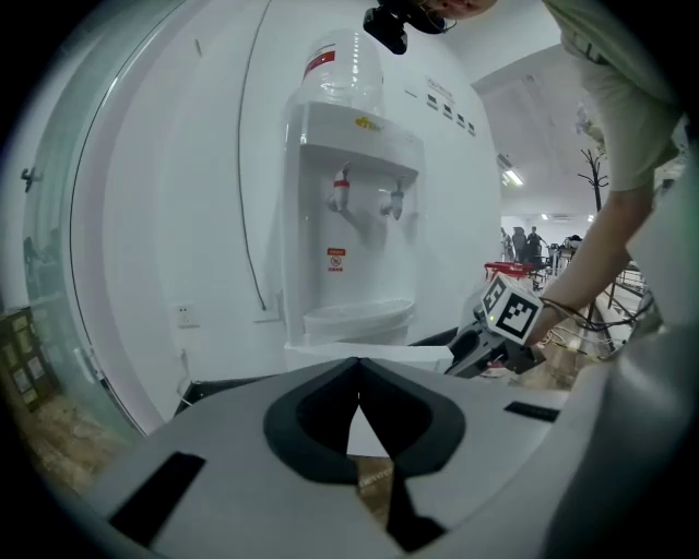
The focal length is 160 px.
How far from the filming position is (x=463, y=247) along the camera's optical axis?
844 millimetres

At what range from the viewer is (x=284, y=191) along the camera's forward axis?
22.5 centimetres

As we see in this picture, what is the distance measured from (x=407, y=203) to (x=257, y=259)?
0.442m

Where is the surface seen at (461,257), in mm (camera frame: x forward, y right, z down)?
(849, 632, -129)

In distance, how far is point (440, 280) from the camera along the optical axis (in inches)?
31.56

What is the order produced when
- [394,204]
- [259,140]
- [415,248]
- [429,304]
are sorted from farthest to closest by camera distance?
[429,304]
[259,140]
[415,248]
[394,204]

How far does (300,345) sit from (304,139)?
0.355 meters

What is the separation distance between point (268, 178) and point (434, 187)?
721 millimetres

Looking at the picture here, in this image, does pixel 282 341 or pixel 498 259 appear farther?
pixel 498 259

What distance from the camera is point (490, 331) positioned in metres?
0.211

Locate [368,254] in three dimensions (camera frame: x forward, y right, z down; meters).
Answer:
(0.328, 0.033, -0.049)

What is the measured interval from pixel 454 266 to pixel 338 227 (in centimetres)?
80.7

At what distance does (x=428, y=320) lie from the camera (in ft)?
2.680

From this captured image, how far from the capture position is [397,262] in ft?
1.161

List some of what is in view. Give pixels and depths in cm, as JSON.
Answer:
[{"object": "dispenser", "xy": [351, 217], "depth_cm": 30.2}]

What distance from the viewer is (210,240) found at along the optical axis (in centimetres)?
39.8

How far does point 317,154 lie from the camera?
235 mm

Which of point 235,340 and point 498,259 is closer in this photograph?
point 235,340
